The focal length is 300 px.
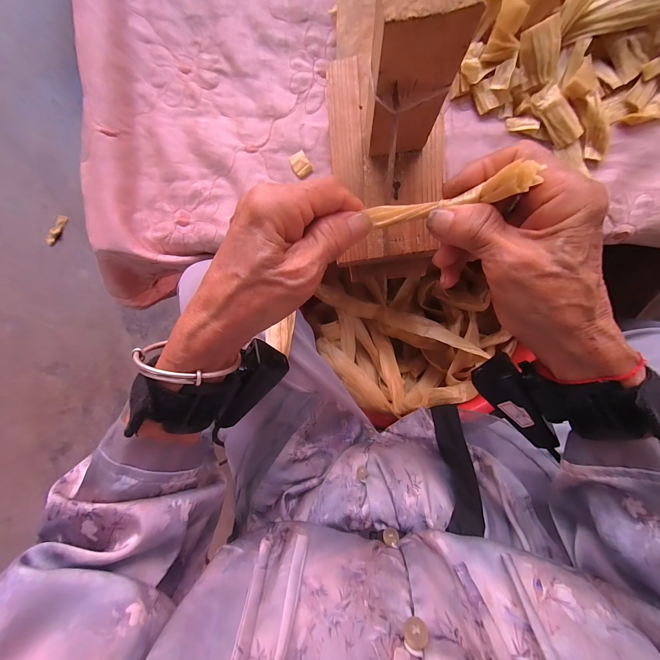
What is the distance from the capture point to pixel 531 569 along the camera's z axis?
16.4 centimetres

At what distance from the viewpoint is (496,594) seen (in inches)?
6.25

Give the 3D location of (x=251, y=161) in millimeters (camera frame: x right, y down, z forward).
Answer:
(-72, -155, 272)

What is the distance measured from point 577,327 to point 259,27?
35.3cm

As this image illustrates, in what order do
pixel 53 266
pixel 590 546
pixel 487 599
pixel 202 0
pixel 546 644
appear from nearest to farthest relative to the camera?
1. pixel 546 644
2. pixel 487 599
3. pixel 590 546
4. pixel 202 0
5. pixel 53 266

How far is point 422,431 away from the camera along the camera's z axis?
0.344 metres

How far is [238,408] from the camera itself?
0.740 feet

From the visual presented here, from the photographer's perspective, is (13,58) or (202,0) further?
(13,58)

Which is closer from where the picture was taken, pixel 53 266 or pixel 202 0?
pixel 202 0

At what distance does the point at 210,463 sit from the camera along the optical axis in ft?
0.925

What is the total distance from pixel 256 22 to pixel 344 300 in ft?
0.915

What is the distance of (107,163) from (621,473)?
44.4 centimetres

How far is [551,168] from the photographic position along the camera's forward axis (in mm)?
146

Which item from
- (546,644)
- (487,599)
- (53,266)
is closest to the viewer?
(546,644)

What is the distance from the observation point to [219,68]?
275 mm

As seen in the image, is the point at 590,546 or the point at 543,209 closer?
the point at 543,209

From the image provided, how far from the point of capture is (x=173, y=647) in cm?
13.9

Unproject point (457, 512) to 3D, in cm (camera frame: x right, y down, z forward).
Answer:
(9.7, 13.9, 22.5)

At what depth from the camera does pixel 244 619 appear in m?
0.151

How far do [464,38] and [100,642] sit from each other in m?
0.334

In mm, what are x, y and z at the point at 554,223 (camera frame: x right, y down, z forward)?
(111, -53, 147)

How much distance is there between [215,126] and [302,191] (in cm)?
19.7

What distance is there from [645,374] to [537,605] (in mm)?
133
